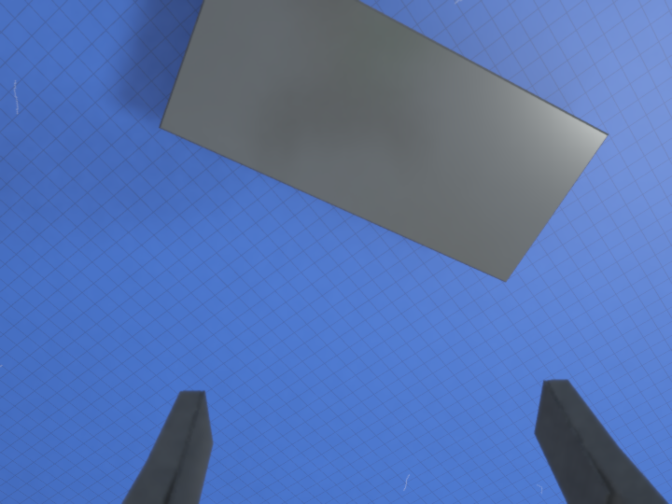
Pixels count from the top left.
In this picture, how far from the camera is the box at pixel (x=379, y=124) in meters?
0.226 m

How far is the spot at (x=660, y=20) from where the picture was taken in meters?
0.250 m

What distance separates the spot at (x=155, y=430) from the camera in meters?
0.347 m

